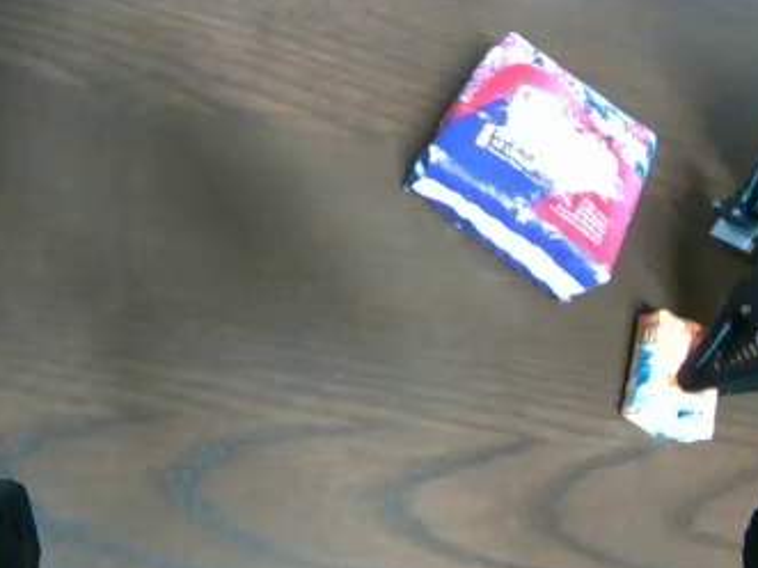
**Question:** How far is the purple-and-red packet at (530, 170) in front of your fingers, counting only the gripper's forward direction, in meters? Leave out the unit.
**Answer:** 0.368

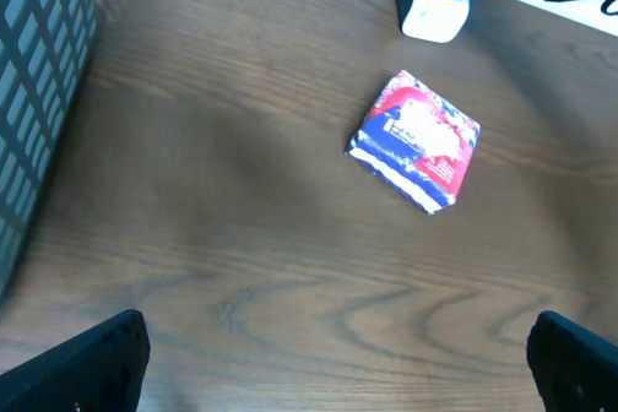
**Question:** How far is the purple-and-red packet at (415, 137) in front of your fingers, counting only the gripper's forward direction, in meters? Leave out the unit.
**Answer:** 0.374

